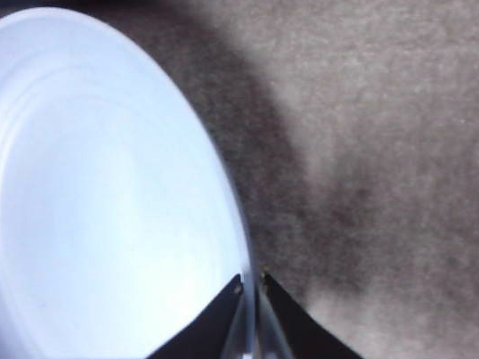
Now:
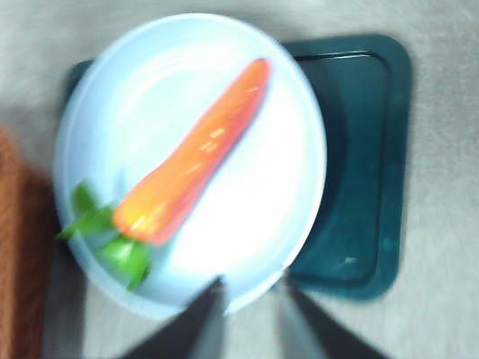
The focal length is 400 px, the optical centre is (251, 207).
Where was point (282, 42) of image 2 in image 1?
out of view
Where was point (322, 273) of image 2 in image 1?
out of view
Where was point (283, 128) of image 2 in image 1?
out of view
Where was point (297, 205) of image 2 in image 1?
out of view
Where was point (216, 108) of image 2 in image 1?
out of view
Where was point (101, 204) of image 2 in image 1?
out of view
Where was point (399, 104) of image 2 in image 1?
out of view
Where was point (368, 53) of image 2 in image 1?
out of view
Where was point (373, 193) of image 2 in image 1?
out of view
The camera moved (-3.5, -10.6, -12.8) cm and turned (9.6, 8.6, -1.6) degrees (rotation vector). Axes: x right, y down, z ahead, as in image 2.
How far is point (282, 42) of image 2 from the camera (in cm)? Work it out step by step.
Match in image 1: out of view, so can't triangulate
Depth by eye ≈ 26.1 cm
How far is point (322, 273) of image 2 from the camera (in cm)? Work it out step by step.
Match in image 1: out of view, so can't triangulate
Depth by eye ≈ 25.1 cm
